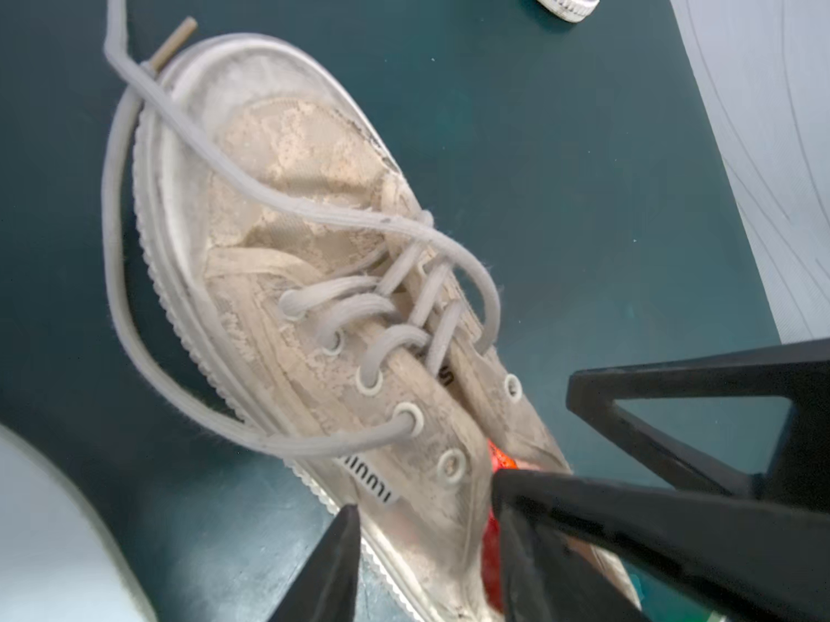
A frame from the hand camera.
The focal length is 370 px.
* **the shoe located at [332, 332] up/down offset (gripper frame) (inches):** 1.5 up
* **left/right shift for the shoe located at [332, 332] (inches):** 1.2 left
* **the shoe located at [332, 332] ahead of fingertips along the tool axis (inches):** 1.3
